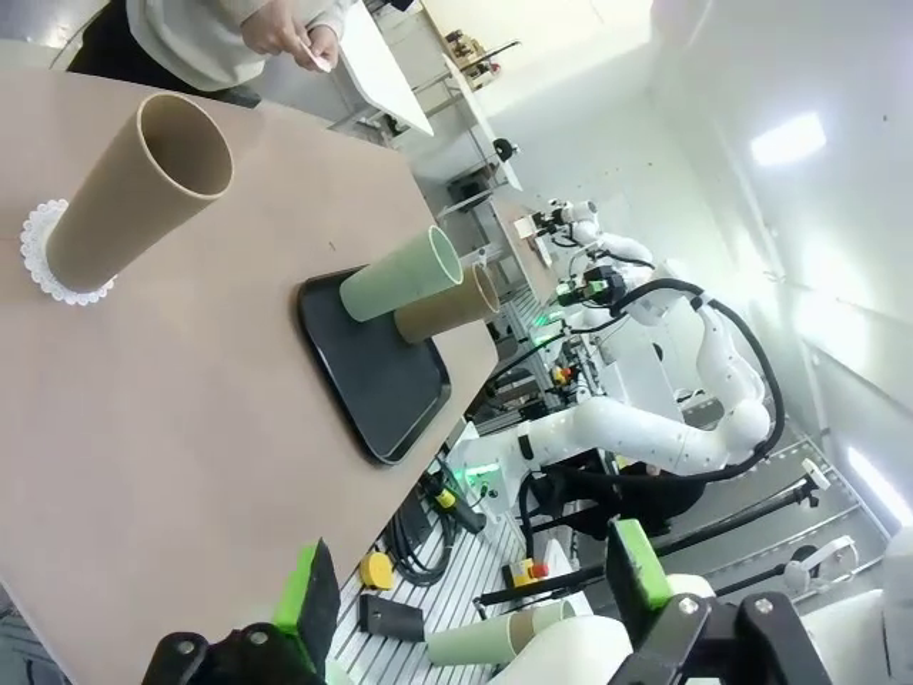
Which is the more faraway one, the mint cup at pixel (x=420, y=270) or the white coaster at pixel (x=43, y=220)? Answer in a sentence. The mint cup lies farther out.
Would you mind estimating how wide the mint cup at pixel (x=420, y=270) is? Tell me briefly. Maybe 0.068 m.
For this image, determine the depth of the black tray at pixel (x=388, y=384). Tell me briefly. Roughly 0.740 m.
What's the biggest dimension of the mint cup at pixel (x=420, y=270)? Tell me briefly. Roughly 0.173 m at its longest.
